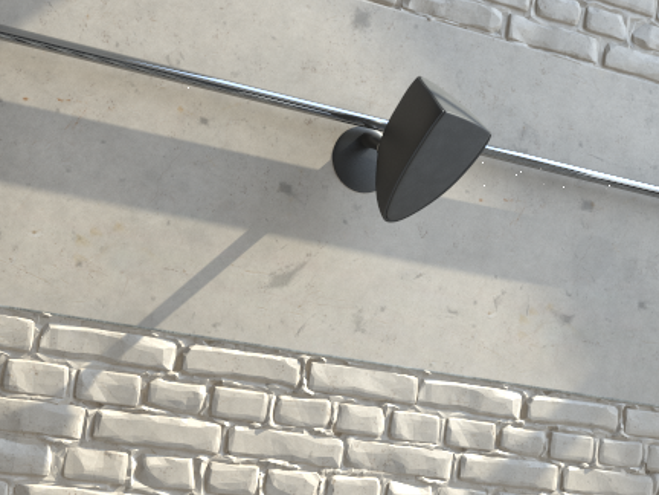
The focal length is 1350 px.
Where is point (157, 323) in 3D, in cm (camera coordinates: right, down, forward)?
(-34, 15, 275)

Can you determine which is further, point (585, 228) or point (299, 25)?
point (585, 228)

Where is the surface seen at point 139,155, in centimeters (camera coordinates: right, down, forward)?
(-37, -18, 276)

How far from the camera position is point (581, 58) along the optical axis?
3175mm

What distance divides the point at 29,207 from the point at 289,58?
0.62 meters

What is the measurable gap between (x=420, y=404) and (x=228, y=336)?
46 centimetres

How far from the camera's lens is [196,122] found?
2.81 meters

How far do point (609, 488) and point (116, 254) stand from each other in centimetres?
126

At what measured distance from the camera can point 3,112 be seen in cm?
267

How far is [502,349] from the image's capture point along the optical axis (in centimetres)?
303

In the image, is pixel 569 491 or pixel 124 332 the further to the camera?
pixel 569 491

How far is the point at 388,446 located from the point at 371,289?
0.34m

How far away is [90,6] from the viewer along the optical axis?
2747mm

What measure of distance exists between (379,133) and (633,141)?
674mm

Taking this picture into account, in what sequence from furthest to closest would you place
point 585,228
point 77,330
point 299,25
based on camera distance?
point 585,228 → point 299,25 → point 77,330

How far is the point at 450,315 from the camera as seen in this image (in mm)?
2990

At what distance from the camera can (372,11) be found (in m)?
2.98

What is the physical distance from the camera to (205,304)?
2.79 metres

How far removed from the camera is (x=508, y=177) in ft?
10.1

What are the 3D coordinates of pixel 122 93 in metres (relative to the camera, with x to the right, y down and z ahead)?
(-0.41, -0.30, 2.76)

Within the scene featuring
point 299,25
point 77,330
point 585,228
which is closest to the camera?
point 77,330

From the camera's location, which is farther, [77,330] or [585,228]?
[585,228]

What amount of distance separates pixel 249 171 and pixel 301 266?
22 centimetres
